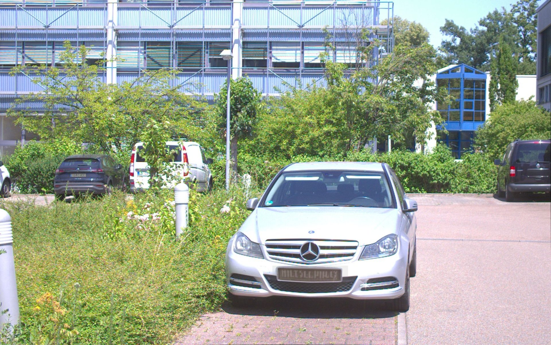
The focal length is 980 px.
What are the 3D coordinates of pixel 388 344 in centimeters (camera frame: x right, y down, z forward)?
(94, 142, 803)

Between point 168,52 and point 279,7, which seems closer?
point 279,7

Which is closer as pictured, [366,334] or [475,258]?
[366,334]

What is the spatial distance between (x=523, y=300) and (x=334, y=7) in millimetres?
35922

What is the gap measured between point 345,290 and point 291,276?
51 centimetres

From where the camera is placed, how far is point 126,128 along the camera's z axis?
123ft

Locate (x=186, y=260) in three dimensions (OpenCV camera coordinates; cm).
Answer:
(-86, 90, 970)

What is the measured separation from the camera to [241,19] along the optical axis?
1797 inches

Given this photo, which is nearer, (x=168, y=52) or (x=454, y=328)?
(x=454, y=328)

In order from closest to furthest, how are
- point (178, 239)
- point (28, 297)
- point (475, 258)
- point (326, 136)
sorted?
point (28, 297), point (178, 239), point (475, 258), point (326, 136)

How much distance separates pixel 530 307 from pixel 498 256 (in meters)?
5.14

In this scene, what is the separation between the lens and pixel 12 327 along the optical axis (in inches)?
244

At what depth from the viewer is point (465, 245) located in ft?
54.8

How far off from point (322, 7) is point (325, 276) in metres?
37.5

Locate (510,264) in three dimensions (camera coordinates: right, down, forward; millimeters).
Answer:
(3364, 1346, 13976)

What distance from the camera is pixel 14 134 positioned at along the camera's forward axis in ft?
161

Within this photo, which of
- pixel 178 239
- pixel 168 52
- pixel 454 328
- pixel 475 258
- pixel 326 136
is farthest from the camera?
pixel 168 52

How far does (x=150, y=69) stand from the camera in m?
46.5

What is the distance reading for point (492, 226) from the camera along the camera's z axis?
69.8 ft

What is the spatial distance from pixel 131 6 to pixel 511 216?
27014mm

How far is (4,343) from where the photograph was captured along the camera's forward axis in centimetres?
532

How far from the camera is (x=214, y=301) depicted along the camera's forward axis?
31.6 ft

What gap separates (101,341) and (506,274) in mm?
7559
